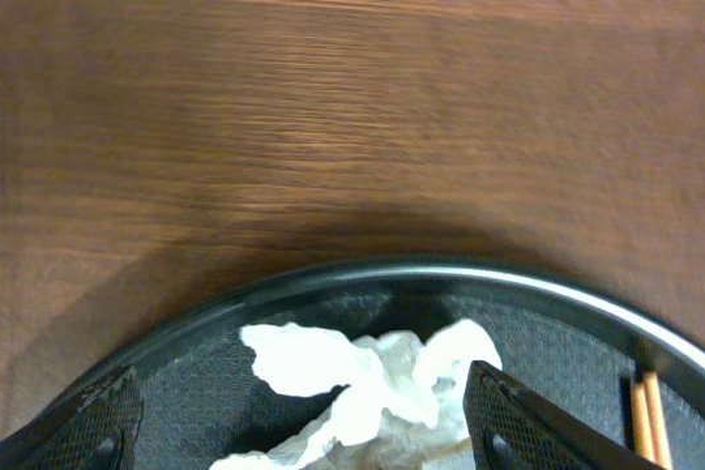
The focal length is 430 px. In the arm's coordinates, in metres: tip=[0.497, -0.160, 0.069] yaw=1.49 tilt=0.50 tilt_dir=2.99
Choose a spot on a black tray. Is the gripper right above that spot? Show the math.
Black tray: at (576, 340)
Going straight down, the gripper lands at: (297, 337)
Error right in the picture ≈ 0.113 m
Error up in the picture ≈ -0.004 m
Picture right, in the arm's axes = (cos(yaw), sin(yaw)) = (cos(1.49), sin(1.49)) = (0.081, 0.997)
Picture up, in the arm's axes = (-sin(yaw), cos(yaw)) = (-0.997, 0.081)
Move = error right · picture right + error up · picture up = 0.113 · (0.081, 0.997) + (-0.004) · (-0.997, 0.081) = (0.013, 0.112) m
Target = tip + move = (0.497, -0.160) + (0.013, 0.112) = (0.510, -0.048) m
Distance to move = √(0.013² + 0.112²) = 0.113 m
Lined up (within 0.02 m)? 0.113 ≥ 0.02, so no
